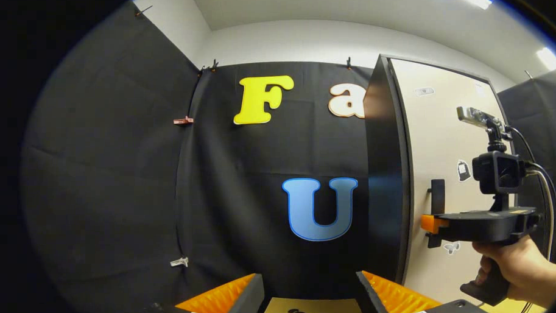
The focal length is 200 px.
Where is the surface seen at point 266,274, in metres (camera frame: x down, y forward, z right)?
(0.559, 0.681, -0.070)

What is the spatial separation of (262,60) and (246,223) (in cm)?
93.0

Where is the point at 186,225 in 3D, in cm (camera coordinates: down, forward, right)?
(31.0, 71.3, -39.9)

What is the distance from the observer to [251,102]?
0.867 m

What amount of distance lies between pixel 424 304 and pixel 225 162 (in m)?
0.811

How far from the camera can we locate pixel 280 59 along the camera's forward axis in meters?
0.948

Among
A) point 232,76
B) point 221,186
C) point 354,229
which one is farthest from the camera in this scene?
point 232,76

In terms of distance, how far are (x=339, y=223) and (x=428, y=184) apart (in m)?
0.480

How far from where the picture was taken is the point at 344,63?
91.4cm

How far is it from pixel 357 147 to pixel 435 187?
503 millimetres

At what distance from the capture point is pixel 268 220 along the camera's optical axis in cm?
73.5

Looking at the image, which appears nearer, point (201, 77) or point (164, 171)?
point (164, 171)

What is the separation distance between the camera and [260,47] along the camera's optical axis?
3.223 ft

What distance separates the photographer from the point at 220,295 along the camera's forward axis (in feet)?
0.312

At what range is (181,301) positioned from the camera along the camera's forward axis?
1.728ft

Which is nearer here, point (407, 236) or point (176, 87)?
point (407, 236)

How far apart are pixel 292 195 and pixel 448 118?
0.614 meters

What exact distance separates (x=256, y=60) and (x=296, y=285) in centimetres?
127.6

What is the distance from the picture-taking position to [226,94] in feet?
2.941

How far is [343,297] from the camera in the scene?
60.7 centimetres

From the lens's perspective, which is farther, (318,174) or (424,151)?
(318,174)

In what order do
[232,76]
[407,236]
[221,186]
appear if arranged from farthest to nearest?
[232,76]
[221,186]
[407,236]

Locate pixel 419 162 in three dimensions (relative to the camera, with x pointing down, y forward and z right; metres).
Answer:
(0.005, 0.301, 0.267)
